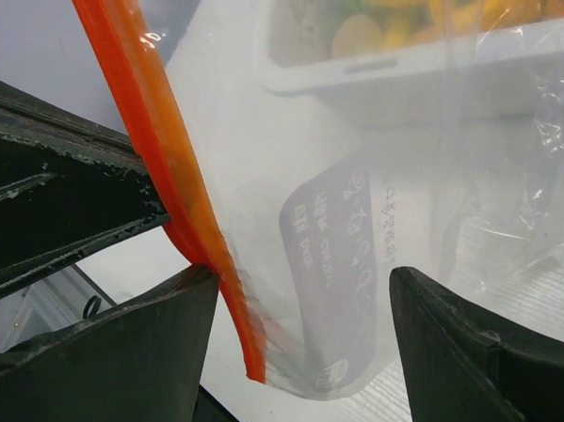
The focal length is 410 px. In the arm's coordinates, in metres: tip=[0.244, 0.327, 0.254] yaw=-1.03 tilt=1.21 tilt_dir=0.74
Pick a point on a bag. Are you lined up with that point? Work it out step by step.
Bag: at (437, 190)
Going straight down, the gripper lands at: (434, 315)
Error right in the image: about 0.013 m
Error up in the image: about 0.116 m
Image right, in the arm's axes = (cos(yaw), sin(yaw)) = (cos(-1.03), sin(-1.03)) = (0.515, -0.857)
Image up, in the arm's axes = (-sin(yaw), cos(yaw)) = (0.857, 0.515)
Move = error right * image right + error up * image up = 0.013 * (0.515, -0.857) + 0.116 * (0.857, 0.515) = (0.106, 0.049) m
Target = tip + move = (0.244, 0.327) + (0.106, 0.049) = (0.350, 0.376) m
Distance to move = sqrt(0.106^2 + 0.049^2) = 0.117 m
Lined up (within 0.02 m)? 0.117 >= 0.02, so no
